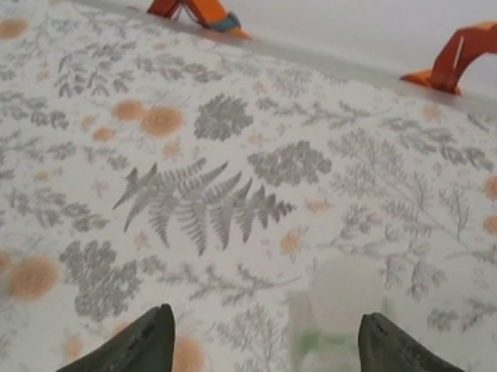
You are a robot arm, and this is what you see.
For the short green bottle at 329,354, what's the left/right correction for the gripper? 28 millimeters right
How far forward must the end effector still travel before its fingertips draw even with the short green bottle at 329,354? about 50 millimeters
